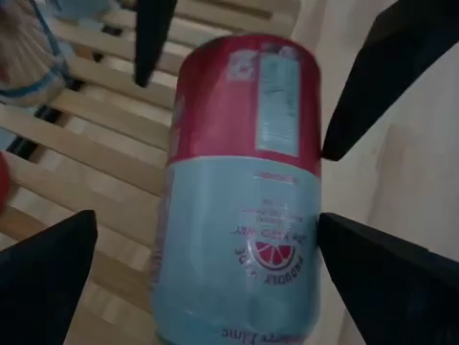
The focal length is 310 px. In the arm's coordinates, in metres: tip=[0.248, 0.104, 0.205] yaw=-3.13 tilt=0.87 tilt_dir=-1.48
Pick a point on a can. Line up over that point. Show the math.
Can: at (247, 172)
Going straight down, the gripper lands at: (215, 229)
Error right in the image ≈ 0.011 m
Error up in the image ≈ 0.012 m
Image right, in the arm's axes = (cos(yaw), sin(yaw)) = (cos(-3.13), sin(-3.13)) = (-1.000, -0.012)
Image up, in the arm's axes = (-sin(yaw), cos(yaw)) = (0.012, -1.000)
Move = error right · image right + error up · image up = 0.011 · (-1.000, -0.012) + 0.012 · (0.012, -1.000) = (-0.011, -0.012) m
New position = tip + move = (0.248, 0.104) + (-0.011, -0.012) = (0.237, 0.092) m
Distance to move = √((-0.011)² + (-0.012)²) = 0.016 m
Already lined up (within 0.02 m)? 0.016 < 0.02, so yes
